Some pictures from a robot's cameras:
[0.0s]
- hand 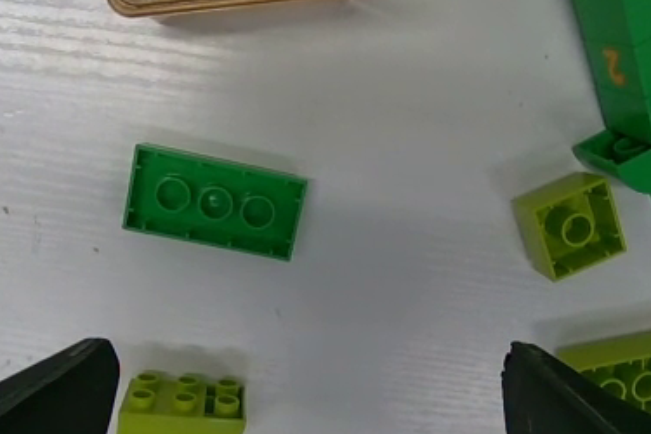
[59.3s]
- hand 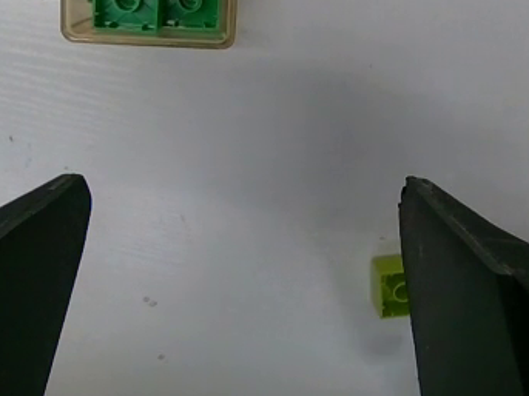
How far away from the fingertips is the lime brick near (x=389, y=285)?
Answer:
Roughly 25.2 cm
